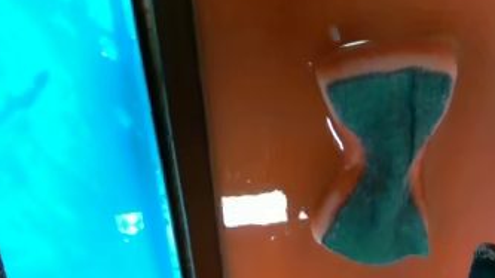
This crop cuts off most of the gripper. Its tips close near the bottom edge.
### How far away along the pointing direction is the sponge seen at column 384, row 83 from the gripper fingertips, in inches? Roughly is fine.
about 4 inches

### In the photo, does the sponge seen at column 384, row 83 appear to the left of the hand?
no

